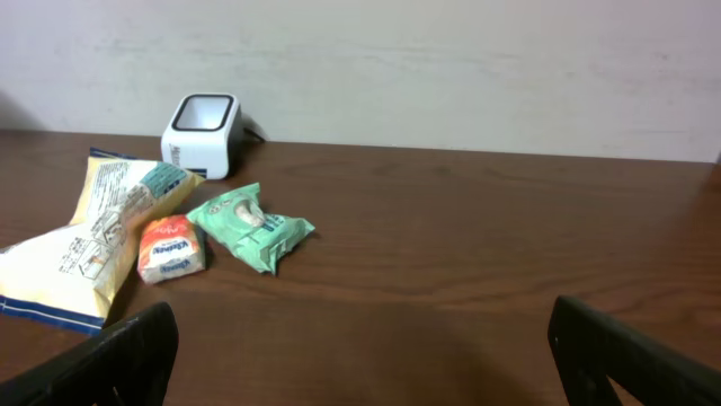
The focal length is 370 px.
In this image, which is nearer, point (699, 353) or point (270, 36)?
point (699, 353)

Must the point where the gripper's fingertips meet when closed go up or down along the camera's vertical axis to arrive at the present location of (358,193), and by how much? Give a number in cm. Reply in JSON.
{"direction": "up", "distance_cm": 4.5}

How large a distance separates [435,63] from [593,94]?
24.2cm

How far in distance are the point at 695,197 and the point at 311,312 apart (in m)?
0.535

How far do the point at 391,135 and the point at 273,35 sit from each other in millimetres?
234

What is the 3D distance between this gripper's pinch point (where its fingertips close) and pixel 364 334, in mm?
207

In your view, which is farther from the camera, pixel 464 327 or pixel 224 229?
pixel 224 229

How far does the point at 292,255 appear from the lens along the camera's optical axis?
0.369 m

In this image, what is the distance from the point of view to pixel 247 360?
26.8cm

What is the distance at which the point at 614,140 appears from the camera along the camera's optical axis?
576mm

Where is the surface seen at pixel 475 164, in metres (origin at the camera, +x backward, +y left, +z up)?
(-0.560, -0.182, 0.057)

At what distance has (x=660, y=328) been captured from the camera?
299mm

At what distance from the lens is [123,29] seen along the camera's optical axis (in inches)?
21.35

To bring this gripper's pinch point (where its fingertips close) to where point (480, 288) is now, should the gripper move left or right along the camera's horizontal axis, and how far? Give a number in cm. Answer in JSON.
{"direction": "right", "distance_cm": 11.3}

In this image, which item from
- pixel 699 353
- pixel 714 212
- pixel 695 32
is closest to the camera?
pixel 699 353

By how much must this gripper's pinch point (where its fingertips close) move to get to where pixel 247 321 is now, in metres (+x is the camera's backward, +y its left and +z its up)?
(-0.202, 0.089, -0.063)

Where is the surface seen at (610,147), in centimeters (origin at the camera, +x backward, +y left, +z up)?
(-58.3, -40.7, 8.7)

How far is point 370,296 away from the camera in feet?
1.063

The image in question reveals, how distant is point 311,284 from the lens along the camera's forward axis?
335 mm

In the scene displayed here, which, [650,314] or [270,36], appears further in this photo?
[270,36]

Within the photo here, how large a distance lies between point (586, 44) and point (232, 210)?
1.711 feet

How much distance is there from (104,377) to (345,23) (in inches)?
21.03

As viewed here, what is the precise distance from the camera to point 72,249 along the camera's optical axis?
0.290m

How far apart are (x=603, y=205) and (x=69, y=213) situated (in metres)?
0.653

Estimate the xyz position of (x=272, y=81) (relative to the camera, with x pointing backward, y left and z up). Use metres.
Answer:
(-0.567, 0.132, 0.186)

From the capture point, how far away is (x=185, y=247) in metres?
0.328

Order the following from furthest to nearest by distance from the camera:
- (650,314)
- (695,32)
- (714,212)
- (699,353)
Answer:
(695,32)
(714,212)
(650,314)
(699,353)
